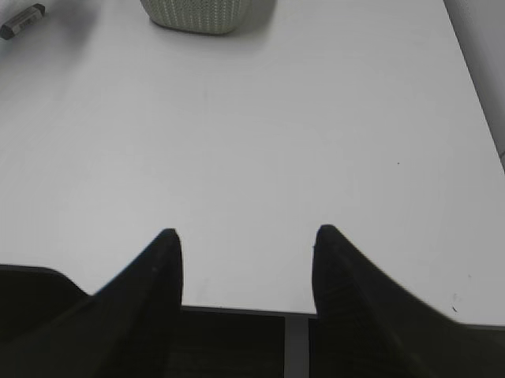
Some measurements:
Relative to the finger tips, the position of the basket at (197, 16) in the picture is higher.
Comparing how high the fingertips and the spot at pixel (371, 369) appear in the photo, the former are higher.
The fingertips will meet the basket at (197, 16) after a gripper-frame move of 6 cm left, 5 cm up and 40 cm forward.
